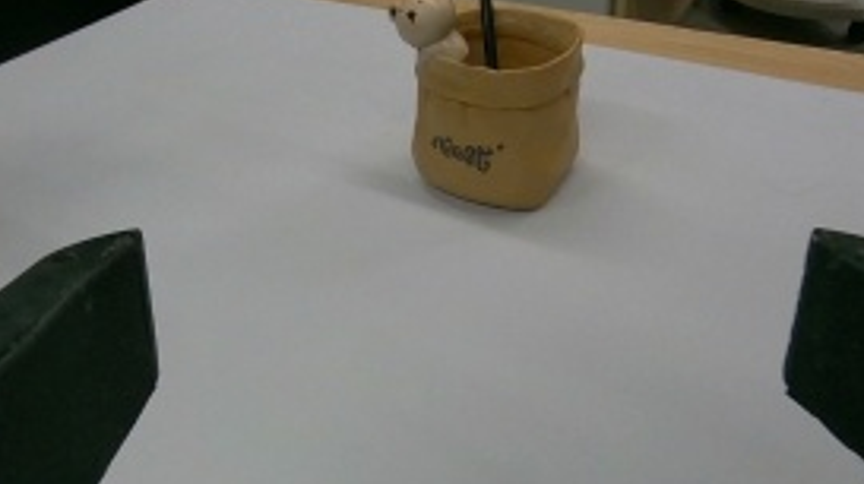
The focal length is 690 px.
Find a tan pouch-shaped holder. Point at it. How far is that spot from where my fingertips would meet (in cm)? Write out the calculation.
Where the fingertips would meet: pixel (461, 251), depth ≈ 11.2 cm
Tan pouch-shaped holder: pixel (495, 131), depth ≈ 31.0 cm
Forward = object depth - fingertip depth = 31.0 - 11.2 = 19.8 cm
Right of the fingertips ≈ 3.1 cm
Down from the fingertips ≈ -4.3 cm
Straight-line distance = sqrt(forward^2 + right^2 + down^2) = sqrt(19.8^2 + 3.1^2 + (-4.3)^2) = 20.5 cm
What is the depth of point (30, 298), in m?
0.071
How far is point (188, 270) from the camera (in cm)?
33.1
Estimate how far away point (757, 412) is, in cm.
23.4
